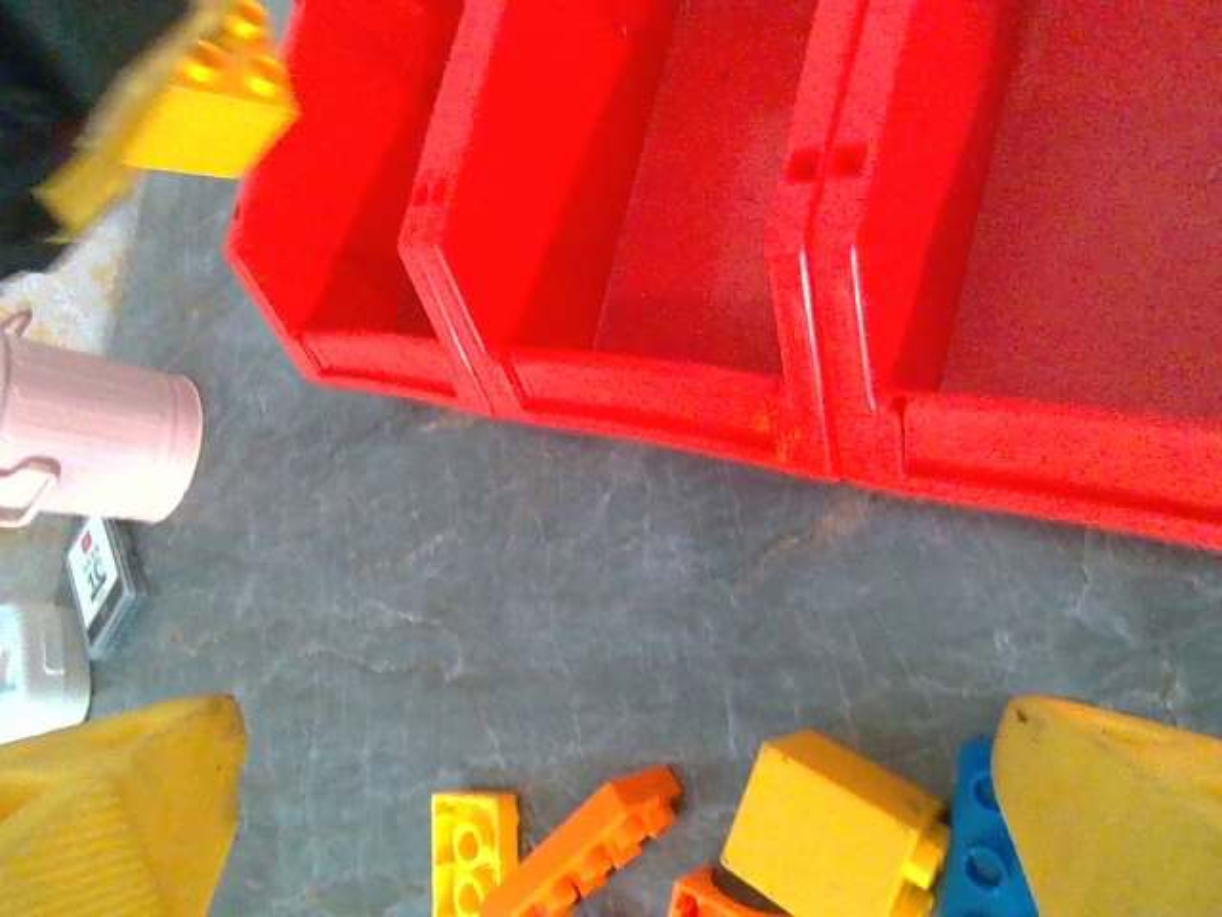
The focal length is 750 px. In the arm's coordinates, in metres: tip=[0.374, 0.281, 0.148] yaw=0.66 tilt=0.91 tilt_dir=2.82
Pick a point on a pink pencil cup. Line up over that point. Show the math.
Pink pencil cup: at (105, 446)
Going straight down, the gripper lands at: (910, 690)
Offset right in the image ≈ -0.386 m
Offset up in the image ≈ 0.118 m
Image right, in the arm's axes = (cos(yaw), sin(yaw)) = (cos(0.66), sin(0.66)) = (0.790, 0.613)
Image up, in the arm's axes = (-sin(yaw), cos(yaw)) = (-0.613, 0.790)
Move = offset right × image right + offset up × image up = -0.386 × (0.790, 0.613) + 0.118 × (-0.613, 0.790) = (-0.377, -0.143) m
Goal = tip + move = (0.374, 0.281) + (-0.377, -0.143) = (-0.003, 0.138) m
Length of the move = √((-0.377)² + (-0.143)²) = 0.403 m
Lined up already (within 0.02 m)? 0.403 ≥ 0.02, so no
